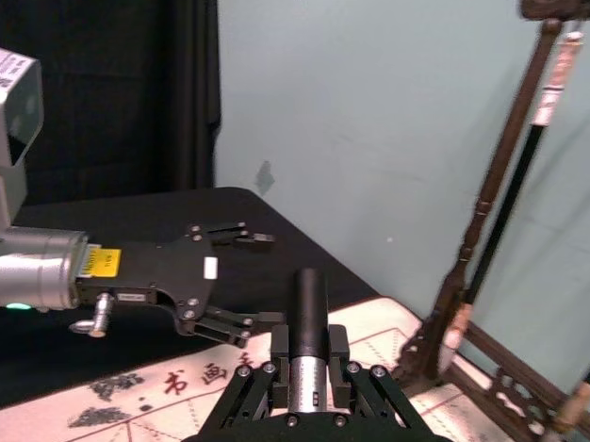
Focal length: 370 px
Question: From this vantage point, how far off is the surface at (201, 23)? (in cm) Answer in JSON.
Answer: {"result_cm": 79.9}

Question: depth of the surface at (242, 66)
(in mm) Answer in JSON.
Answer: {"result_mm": 765}

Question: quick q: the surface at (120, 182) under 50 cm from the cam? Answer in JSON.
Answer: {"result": false}

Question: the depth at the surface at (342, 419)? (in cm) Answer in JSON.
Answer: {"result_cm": 11.2}

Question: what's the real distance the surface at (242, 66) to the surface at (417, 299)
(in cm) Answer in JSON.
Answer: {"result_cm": 57.7}

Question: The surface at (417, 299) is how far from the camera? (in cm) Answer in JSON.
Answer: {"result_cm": 46.8}

